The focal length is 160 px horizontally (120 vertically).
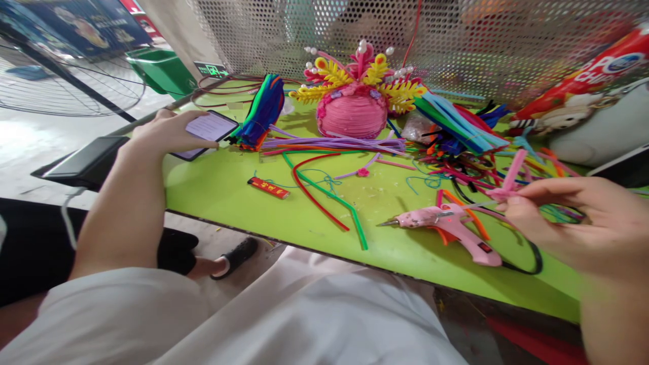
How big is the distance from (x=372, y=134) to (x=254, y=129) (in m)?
0.253

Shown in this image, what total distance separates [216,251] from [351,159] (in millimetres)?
1086

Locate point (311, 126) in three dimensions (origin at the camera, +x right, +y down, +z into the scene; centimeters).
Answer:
(-4.2, -19.6, 40.8)

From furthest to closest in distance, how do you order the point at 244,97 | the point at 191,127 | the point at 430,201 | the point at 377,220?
the point at 244,97
the point at 191,127
the point at 430,201
the point at 377,220

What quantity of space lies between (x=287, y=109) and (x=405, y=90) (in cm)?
31.6

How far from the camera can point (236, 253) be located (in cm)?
87.0

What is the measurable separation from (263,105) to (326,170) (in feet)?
0.788

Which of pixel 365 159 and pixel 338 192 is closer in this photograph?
pixel 338 192

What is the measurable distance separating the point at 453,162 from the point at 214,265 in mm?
1000

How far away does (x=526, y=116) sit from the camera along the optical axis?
16.41 inches

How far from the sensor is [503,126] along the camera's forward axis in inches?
17.36

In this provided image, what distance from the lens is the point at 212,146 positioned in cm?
33.5

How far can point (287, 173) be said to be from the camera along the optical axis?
1.021 feet

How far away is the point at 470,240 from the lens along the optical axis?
216 millimetres

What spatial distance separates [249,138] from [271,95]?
0.174 meters

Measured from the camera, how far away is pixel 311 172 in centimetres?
31.0

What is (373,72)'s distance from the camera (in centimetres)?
26.2

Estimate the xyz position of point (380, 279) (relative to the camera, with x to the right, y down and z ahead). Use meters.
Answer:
(0.096, 0.233, 0.292)

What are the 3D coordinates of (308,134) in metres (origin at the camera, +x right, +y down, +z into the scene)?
(-0.048, -0.158, 0.389)

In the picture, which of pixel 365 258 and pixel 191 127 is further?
pixel 191 127

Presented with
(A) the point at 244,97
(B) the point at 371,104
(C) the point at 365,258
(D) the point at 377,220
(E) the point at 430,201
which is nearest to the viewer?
(C) the point at 365,258

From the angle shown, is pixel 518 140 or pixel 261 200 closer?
pixel 261 200

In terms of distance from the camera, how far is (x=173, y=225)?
3.534 ft
